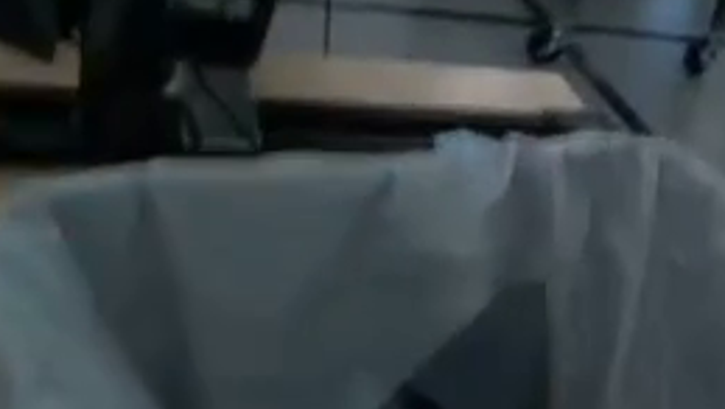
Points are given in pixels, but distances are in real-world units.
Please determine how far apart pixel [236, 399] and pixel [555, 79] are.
About 68.4 cm.

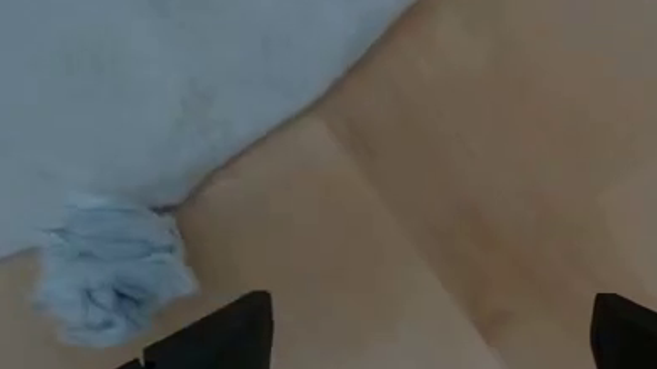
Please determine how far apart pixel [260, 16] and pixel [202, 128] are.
About 2.9 cm.

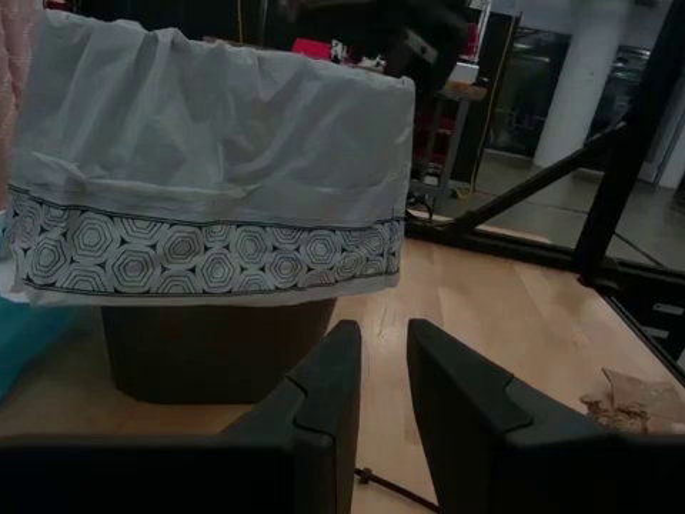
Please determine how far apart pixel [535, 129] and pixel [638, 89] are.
About 482.9 cm.

